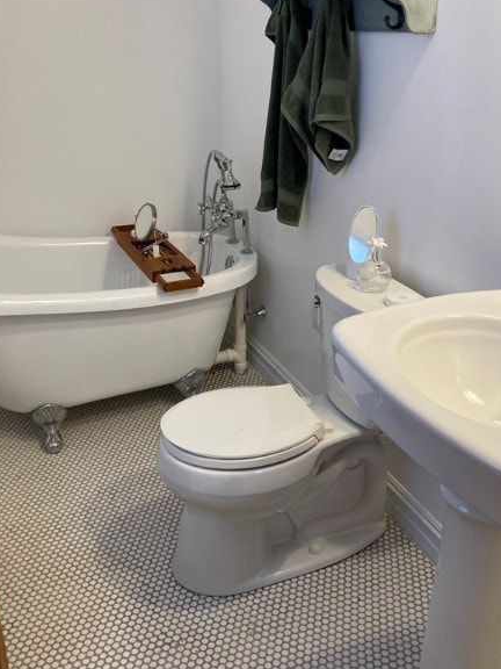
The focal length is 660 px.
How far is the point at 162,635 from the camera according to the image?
162 centimetres

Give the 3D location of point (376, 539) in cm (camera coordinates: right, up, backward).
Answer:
(36, -58, -189)

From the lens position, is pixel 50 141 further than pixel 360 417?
Yes

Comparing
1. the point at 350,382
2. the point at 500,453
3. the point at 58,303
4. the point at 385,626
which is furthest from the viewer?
the point at 58,303

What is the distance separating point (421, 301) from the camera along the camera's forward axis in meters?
1.23

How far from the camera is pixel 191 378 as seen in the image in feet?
8.01

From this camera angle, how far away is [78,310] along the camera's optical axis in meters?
2.03

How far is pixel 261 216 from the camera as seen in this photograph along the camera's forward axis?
8.32ft

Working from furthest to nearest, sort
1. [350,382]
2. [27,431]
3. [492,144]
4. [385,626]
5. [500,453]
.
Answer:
1. [27,431]
2. [385,626]
3. [492,144]
4. [350,382]
5. [500,453]

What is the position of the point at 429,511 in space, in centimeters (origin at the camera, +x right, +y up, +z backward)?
(49, -48, -181)

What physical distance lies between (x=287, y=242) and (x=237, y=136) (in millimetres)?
536

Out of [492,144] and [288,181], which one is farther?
[288,181]

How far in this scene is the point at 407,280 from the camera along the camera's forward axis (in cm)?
174

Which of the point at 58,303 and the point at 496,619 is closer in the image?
the point at 496,619

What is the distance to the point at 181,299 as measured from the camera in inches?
84.7

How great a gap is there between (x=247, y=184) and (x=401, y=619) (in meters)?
1.63

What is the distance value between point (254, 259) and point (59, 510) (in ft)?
3.52

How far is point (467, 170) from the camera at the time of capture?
1.47 metres

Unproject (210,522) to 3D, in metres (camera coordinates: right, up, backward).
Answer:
(-0.10, -0.47, -1.65)

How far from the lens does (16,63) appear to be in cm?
236

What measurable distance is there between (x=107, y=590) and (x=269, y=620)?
436mm

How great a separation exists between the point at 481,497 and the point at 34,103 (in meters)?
2.20

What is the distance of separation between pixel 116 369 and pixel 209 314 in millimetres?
371
